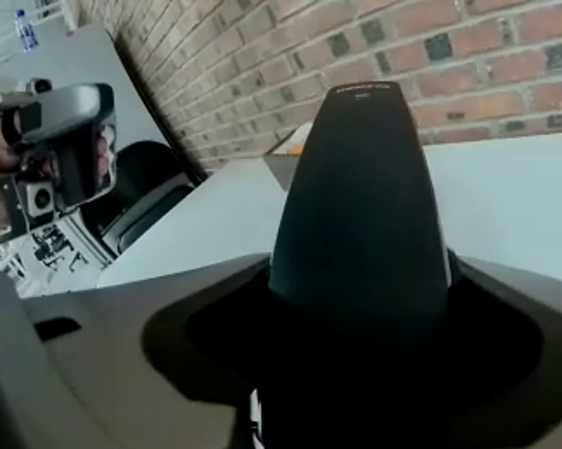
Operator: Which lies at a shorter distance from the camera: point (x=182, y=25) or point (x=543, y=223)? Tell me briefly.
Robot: The nearer to the camera, of point (x=182, y=25) and point (x=543, y=223), is point (x=543, y=223).
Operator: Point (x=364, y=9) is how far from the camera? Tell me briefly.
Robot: From the viewpoint of this photo, point (x=364, y=9) is 0.312 metres away.
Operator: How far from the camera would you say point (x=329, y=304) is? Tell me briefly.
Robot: Point (x=329, y=304) is at a depth of 0.088 metres.
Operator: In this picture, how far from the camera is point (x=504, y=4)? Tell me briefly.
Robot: Point (x=504, y=4) appears at a camera distance of 0.173 metres.
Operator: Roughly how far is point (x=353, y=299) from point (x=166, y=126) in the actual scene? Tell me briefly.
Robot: The real-world distance between point (x=353, y=299) and point (x=166, y=126) is approximately 1.376 metres.
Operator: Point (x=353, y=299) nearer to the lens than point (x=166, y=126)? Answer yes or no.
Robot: Yes.
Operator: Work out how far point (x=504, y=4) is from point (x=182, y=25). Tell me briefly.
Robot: The 3D distance between point (x=504, y=4) and point (x=182, y=25) comes to 0.816 metres.
